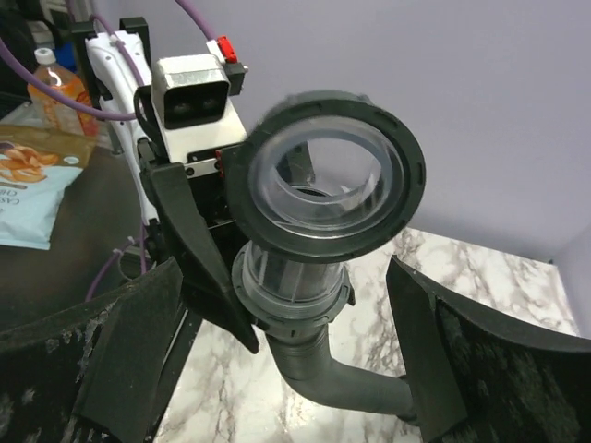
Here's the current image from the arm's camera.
Operator: how far to the ribbed hose at (331, 383) from the fingertips
Report lengths in cm.
Robot: 15.9 cm
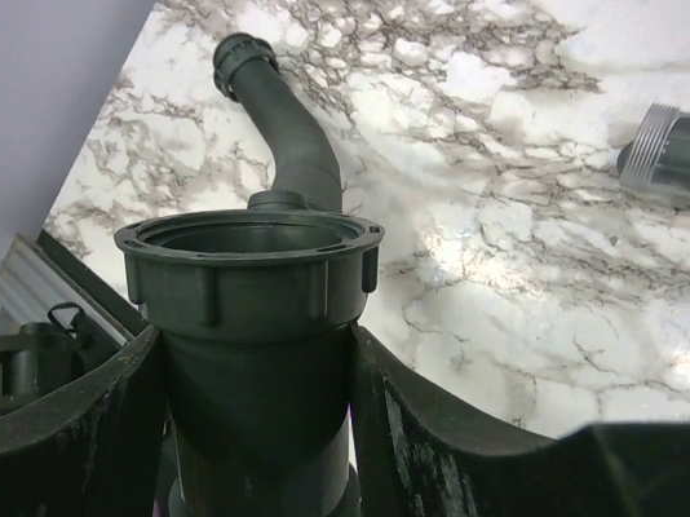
Operator: how far to the black ribbed hose at (247, 75) from the fingertips
Report lengths in cm.
Robot: 40.7 cm
